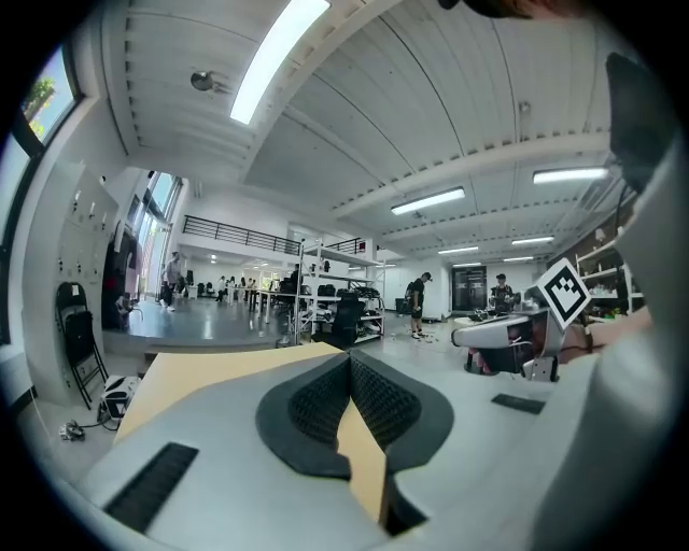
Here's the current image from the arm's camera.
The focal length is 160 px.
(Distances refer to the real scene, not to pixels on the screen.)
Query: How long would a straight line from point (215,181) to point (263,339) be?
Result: about 246 cm
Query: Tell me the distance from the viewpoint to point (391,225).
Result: about 387 cm
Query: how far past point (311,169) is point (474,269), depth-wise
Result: about 339 cm
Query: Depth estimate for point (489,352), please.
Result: about 17 cm
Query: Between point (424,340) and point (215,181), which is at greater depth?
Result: point (424,340)
